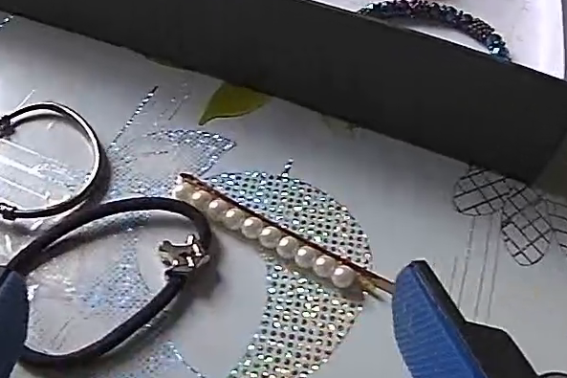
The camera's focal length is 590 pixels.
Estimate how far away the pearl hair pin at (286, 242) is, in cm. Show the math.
Real span ≈ 6.3 cm
Edges: (176, 184), (379, 292)
Span in the image = √((379 − 176)² + (292 − 184)²) = 230 px
Depth = focal length × real span / span in the image = 590 × 6.3 / 230 = 16.2 cm
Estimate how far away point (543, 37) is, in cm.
21.7
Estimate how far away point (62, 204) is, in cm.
16.4
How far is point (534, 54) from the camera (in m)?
0.211
